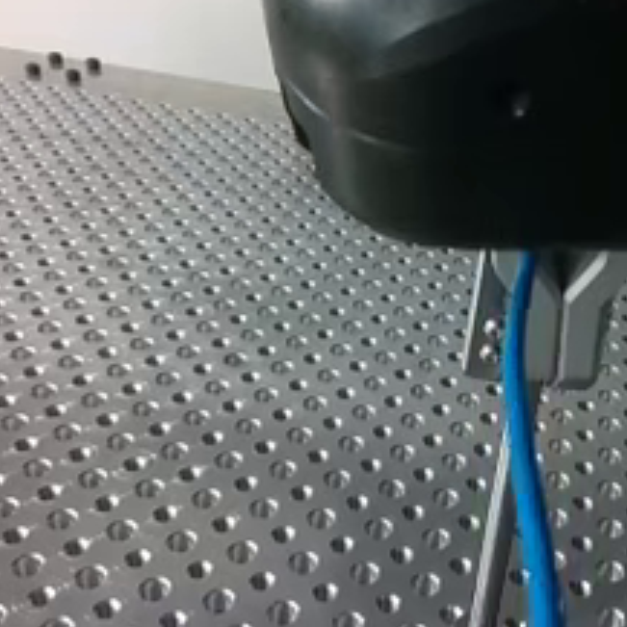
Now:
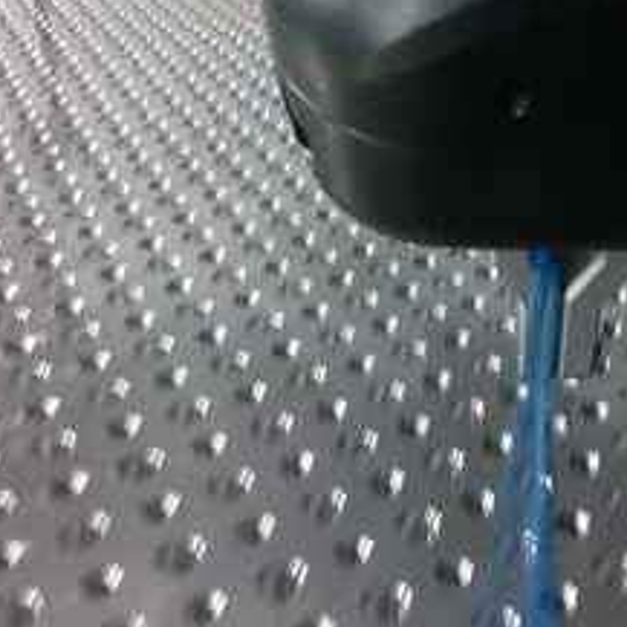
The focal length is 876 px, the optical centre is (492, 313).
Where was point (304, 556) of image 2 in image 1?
out of view
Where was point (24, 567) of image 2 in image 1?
out of view
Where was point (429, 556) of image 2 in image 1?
out of view
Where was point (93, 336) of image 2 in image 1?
out of view
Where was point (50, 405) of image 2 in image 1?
out of view
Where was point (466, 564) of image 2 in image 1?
out of view
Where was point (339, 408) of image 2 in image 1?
out of view
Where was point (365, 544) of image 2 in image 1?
out of view
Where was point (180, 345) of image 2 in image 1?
out of view
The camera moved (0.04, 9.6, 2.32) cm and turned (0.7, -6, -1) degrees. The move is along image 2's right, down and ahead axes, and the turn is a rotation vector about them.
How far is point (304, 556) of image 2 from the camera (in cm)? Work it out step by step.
In image 1: out of view, so can't triangulate
Depth ≈ 16.6 cm
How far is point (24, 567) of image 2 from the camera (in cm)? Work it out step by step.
In image 1: out of view, so can't triangulate
Depth ≈ 15.8 cm
